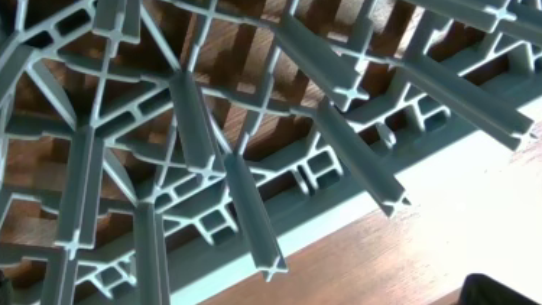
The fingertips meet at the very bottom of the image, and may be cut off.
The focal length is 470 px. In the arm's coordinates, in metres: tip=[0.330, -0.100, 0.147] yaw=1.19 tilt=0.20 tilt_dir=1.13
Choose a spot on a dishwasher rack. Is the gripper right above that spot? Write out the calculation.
Dishwasher rack: pixel (178, 113)
Spot straight below the gripper: (183, 115)
Error right in the image ≈ -0.002 m
Error up in the image ≈ -0.004 m
Image right, in the arm's axes = (cos(yaw), sin(yaw)) = (cos(1.19), sin(1.19)) = (0.372, 0.928)
Image up, in the arm's axes = (-sin(yaw), cos(yaw)) = (-0.928, 0.372)
Move = error right · image right + error up · image up = -0.002 · (0.372, 0.928) + (-0.004) · (-0.928, 0.372) = (0.003, -0.003) m
Target = tip + move = (0.330, -0.100) + (0.003, -0.003) = (0.333, -0.103) m
Length of the move = √(0.003² + (-0.003)²) = 0.004 m
Lined up (within 0.02 m)? 0.004 < 0.02, so yes
